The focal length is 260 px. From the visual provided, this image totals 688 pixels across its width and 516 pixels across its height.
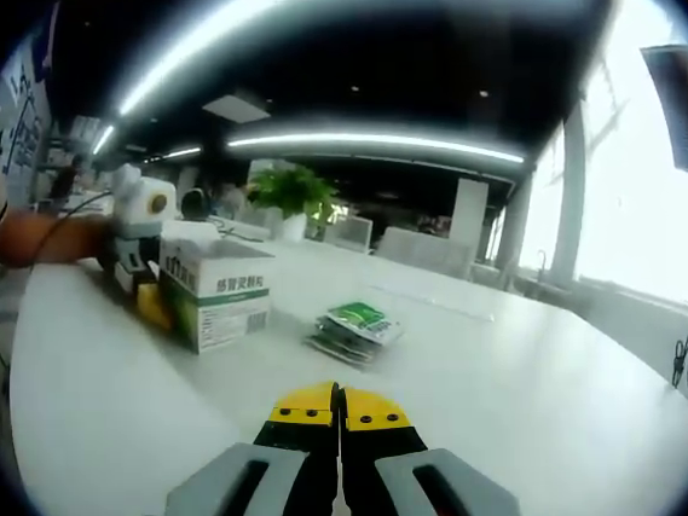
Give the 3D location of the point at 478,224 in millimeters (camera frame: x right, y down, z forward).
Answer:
(2354, -602, 4042)

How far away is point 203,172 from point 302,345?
5.569m

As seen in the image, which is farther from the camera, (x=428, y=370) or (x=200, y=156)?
(x=200, y=156)

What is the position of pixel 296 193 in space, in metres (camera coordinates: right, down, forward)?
(-0.172, -0.234, 0.905)

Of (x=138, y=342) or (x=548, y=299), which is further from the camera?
(x=548, y=299)

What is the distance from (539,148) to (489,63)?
70.17 inches

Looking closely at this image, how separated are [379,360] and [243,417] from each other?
0.139 meters

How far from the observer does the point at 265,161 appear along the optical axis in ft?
15.747

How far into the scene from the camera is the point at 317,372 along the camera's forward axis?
183mm

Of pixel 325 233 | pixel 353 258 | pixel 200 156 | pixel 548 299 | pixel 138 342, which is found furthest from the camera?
pixel 200 156

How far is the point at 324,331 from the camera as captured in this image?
0.745 feet

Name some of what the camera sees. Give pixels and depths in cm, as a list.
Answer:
- potted plant [294,191]: 90.2 cm

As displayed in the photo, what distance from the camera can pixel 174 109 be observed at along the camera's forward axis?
312.9 cm

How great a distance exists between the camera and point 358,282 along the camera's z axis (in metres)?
0.550

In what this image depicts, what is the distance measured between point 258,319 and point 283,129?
448.3 cm

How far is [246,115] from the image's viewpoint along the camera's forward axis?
3.436 m

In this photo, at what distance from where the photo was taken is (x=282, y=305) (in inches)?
12.46

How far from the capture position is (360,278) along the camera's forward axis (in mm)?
603
